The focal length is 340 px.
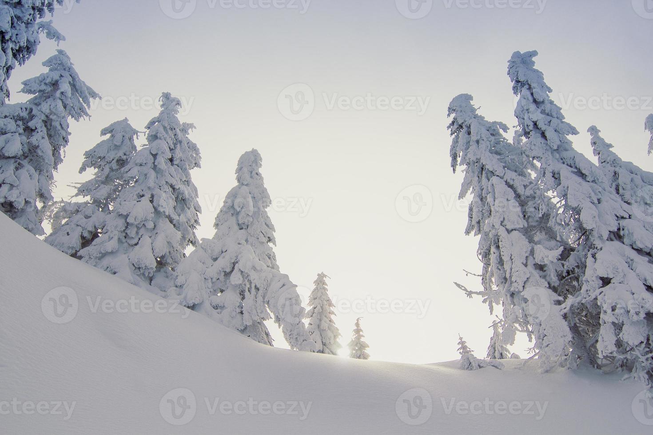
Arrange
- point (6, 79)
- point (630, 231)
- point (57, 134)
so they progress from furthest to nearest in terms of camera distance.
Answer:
point (57, 134) > point (6, 79) > point (630, 231)

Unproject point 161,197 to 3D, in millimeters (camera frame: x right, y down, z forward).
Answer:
(-8220, -1009, 16797)

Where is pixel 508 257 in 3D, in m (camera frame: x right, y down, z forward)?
(6.85, 1.51, 12.66)

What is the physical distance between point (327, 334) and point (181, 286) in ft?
39.4

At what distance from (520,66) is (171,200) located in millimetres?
17617

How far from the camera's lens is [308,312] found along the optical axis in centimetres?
2511

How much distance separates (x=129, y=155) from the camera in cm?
1842

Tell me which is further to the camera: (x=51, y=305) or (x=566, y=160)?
(x=566, y=160)

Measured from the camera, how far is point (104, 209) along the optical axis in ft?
57.4

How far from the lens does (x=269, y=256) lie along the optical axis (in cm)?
2027

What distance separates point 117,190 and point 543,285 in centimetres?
2042

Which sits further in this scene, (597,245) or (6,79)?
(6,79)

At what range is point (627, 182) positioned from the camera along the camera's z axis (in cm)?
1252

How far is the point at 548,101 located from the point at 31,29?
2096cm

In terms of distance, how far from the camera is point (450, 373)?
11.5 m

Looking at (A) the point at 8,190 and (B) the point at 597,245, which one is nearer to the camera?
(B) the point at 597,245

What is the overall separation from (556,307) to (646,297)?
7.66ft

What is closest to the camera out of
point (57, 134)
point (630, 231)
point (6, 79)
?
point (630, 231)

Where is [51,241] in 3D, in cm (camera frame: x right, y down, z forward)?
(-1286, 111, 1572)

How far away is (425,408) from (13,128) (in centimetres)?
1940

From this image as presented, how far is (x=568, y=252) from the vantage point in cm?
1316

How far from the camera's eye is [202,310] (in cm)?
1530

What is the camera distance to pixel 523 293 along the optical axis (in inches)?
476
